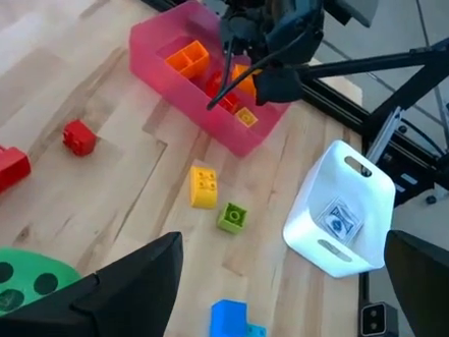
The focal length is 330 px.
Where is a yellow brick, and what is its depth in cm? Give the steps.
Pixel: (204, 183)
Edges: (203, 168), (203, 208)
Size in pixels = 208 - 168 = 40 px
Real size ≈ 5.6 cm
Depth = focal length * real size / size in pixels = 330 * 5.6 / 40 = 46.2 cm
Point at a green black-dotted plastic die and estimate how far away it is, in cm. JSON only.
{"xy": [11, 275], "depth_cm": 25.5}
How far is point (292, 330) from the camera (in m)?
0.433
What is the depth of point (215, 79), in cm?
56.3
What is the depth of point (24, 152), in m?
0.382
